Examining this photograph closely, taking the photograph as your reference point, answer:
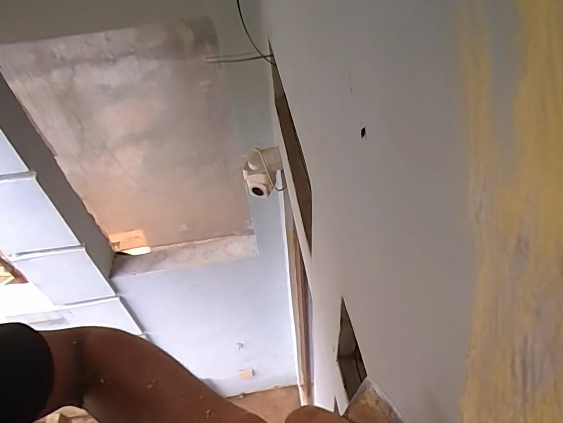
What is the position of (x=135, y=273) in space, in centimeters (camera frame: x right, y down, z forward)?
(-59.4, 25.0, 154.4)

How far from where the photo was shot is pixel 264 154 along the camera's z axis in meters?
0.96

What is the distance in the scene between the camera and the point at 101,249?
147.2 centimetres

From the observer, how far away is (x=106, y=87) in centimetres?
220.9

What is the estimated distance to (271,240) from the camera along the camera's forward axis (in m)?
1.54

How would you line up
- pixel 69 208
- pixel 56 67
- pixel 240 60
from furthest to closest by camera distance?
pixel 56 67, pixel 69 208, pixel 240 60

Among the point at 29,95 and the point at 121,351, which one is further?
the point at 29,95

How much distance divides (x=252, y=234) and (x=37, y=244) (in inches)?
30.29

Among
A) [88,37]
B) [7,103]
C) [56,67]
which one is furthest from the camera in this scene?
[56,67]

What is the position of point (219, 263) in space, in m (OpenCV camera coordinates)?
(-0.252, 0.211, 1.553)

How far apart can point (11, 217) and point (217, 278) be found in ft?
2.42

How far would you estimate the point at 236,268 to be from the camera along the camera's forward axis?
155.2 centimetres

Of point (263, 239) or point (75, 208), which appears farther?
point (263, 239)

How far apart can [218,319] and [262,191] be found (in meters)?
0.79

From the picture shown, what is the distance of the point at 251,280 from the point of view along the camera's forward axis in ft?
5.10

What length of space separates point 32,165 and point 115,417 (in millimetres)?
1085

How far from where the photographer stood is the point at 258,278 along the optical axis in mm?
1552

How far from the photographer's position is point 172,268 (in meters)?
1.55

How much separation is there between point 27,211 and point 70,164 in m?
1.52

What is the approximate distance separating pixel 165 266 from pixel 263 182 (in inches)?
30.53

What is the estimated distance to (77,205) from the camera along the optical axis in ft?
4.32

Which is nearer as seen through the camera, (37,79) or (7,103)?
(7,103)

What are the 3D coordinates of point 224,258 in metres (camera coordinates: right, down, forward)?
(-0.235, 0.189, 1.554)
